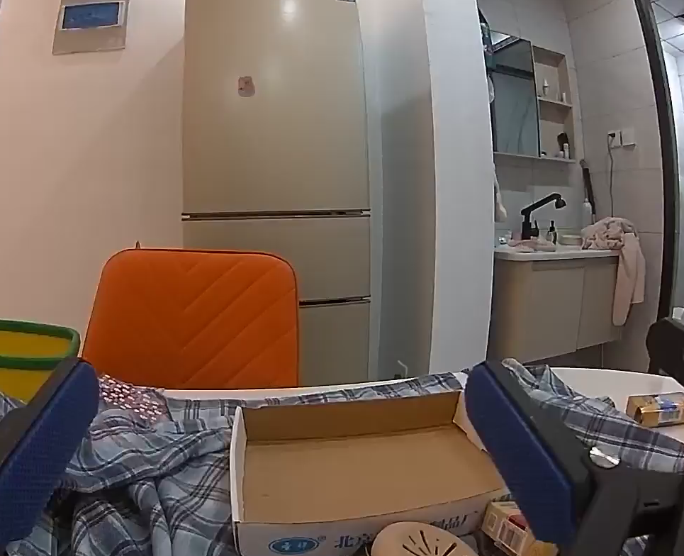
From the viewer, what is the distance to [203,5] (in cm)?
102.6

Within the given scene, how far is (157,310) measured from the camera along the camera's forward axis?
0.642 m

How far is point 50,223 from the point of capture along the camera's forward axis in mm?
1420

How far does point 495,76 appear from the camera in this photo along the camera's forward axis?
1.882 metres

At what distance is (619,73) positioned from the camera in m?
1.740

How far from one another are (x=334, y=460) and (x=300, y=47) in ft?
3.661

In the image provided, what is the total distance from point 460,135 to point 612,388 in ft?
3.499

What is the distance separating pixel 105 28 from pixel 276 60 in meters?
0.902

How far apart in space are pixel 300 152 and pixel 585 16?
199.4 centimetres

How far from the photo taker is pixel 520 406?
3.66 inches

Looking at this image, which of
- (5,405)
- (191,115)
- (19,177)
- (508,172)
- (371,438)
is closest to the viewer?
(5,405)

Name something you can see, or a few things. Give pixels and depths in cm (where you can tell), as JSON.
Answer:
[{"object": "open cardboard box", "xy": [352, 460], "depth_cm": 39.5}, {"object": "yellow bin", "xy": [19, 354]}, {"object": "white table", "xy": [600, 379], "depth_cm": 56.6}]

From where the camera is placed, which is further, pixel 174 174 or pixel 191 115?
pixel 174 174

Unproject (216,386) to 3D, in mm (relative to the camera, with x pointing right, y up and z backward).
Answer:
(-184, -167, -624)

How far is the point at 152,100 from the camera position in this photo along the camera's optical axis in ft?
4.835

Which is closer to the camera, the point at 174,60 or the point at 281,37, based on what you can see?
the point at 281,37

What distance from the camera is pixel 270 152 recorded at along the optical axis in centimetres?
114.1

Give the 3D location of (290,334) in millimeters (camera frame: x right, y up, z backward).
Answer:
(-72, -81, -617)
